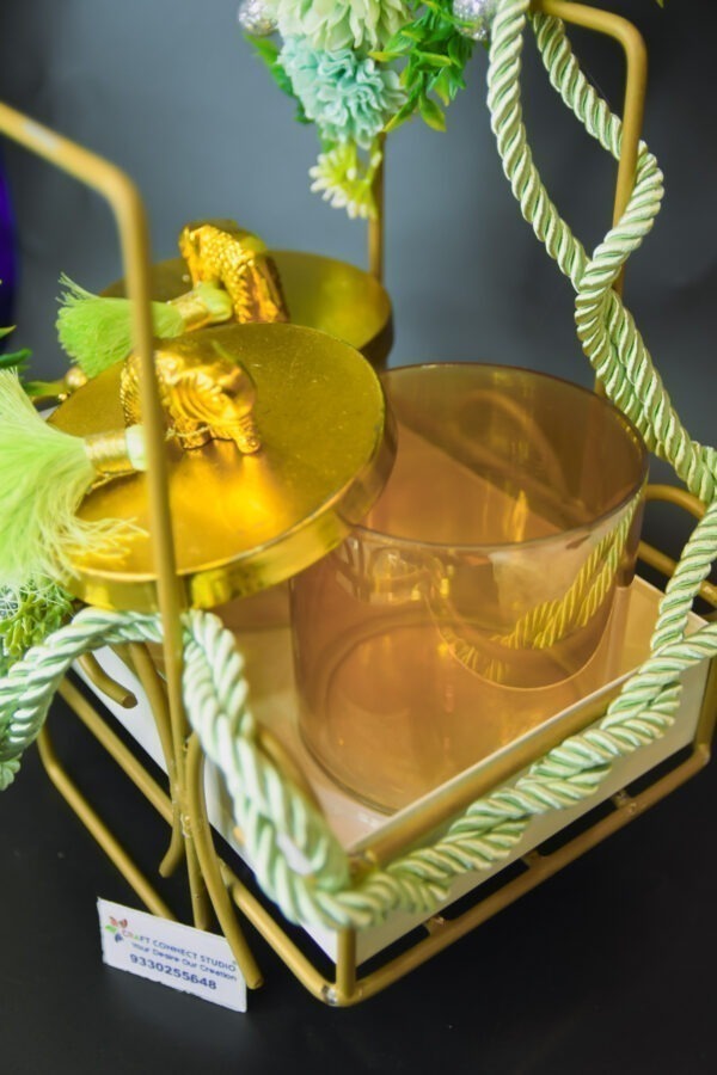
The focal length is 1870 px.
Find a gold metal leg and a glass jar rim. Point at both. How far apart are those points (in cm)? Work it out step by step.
Gold metal leg: at (213, 866), depth ≈ 53.2 cm
Glass jar rim: at (531, 541), depth ≈ 54.2 cm
Difference across the image ≈ 13.0 cm
Depth difference = 54.2 - 53.2 = 1.0 cm
Total distance = sqrt(difference across the image^2 + depth difference^2) = sqrt(13.0^2 + 1.0^2) = 13.0 cm
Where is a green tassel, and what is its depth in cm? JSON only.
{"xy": [112, 321], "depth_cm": 60.6}
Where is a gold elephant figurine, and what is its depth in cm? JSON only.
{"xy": [197, 394], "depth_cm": 51.9}
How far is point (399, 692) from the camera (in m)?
0.590
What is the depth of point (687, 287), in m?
0.732
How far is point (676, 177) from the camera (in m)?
0.704
